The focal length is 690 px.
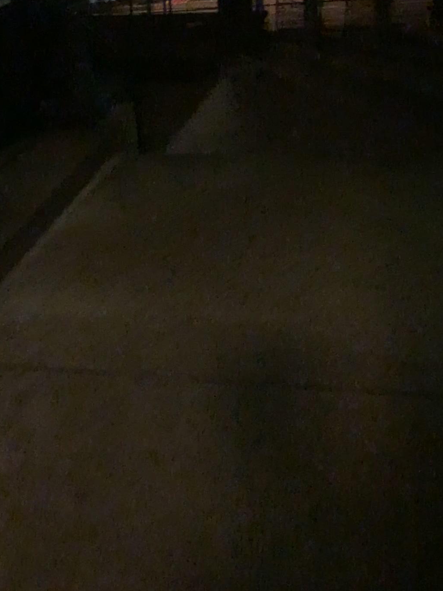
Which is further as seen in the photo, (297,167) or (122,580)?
(297,167)

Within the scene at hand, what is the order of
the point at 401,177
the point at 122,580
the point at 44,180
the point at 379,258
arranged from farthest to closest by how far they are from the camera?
the point at 401,177 > the point at 44,180 > the point at 379,258 > the point at 122,580

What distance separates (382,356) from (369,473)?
59 cm

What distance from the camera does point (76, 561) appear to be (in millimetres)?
1773

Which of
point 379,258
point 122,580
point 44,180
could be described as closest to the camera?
point 122,580

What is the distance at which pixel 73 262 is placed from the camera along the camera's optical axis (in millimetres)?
3213

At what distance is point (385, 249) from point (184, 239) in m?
0.96

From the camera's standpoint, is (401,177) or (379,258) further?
(401,177)

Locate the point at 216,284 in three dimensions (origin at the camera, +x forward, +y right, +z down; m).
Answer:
(2.99, -0.02, -0.05)

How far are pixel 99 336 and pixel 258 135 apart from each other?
2.70m

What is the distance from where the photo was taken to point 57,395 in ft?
7.76

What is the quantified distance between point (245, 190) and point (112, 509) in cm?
238

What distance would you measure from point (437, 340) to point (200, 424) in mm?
953

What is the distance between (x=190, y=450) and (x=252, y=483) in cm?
23

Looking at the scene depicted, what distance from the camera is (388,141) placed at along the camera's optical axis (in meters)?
4.65

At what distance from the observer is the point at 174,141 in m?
4.80

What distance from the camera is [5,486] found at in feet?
6.57

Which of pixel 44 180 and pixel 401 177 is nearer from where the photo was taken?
pixel 44 180

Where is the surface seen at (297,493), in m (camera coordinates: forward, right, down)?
(1.95, 0.21, 0.54)

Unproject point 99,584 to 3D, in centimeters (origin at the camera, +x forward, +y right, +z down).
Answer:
(172, -30, 70)

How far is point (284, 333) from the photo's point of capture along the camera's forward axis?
8.69 ft

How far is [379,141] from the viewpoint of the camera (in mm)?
4667

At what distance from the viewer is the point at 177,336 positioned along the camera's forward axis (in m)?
2.66
